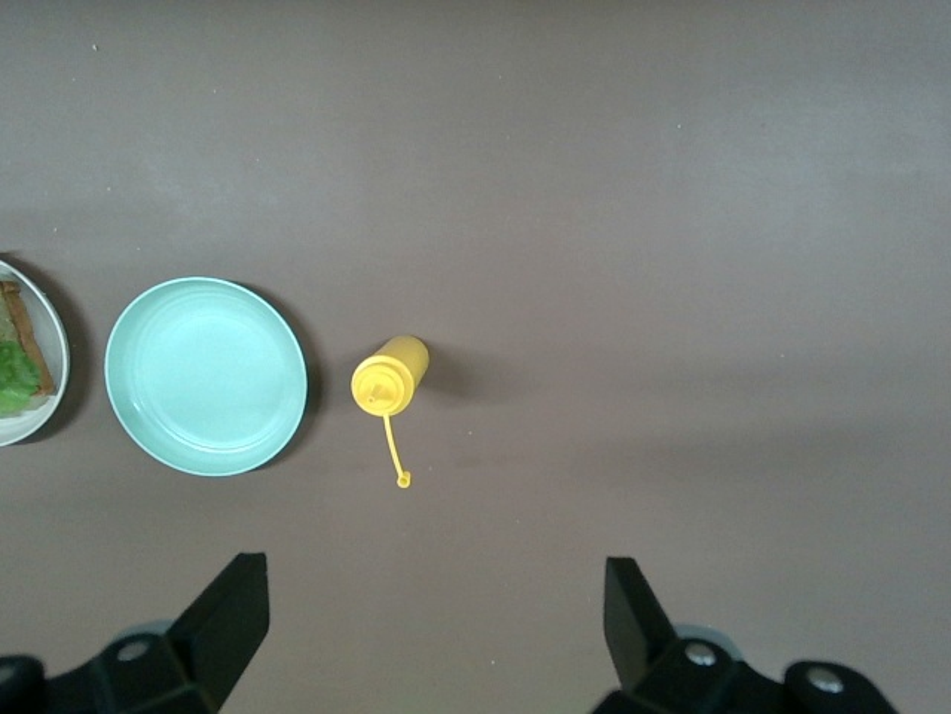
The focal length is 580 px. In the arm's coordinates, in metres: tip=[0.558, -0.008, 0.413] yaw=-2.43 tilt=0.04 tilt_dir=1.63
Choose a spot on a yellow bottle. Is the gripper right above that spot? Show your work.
Yellow bottle: at (384, 383)
Where the gripper would land: (474, 358)
Gap right in the picture ~ -0.063 m
Gap up in the picture ~ 0.003 m
Picture right, in the arm's axes = (cos(yaw), sin(yaw)) = (cos(-2.43), sin(-2.43)) = (-0.757, -0.653)
Picture up, in the arm's axes = (-sin(yaw), cos(yaw)) = (0.653, -0.757)
Move = gap right * picture right + gap up * picture up = -0.063 * (-0.757, -0.653) + 0.003 * (0.653, -0.757) = (0.050, 0.039) m
Target = tip + move = (0.558, -0.008) + (0.050, 0.039) = (0.608, 0.031) m
Distance to move = sqrt(0.050**2 + 0.039**2) = 0.063 m
Lined up (within 0.02 m)? 0.063 >= 0.02, so no
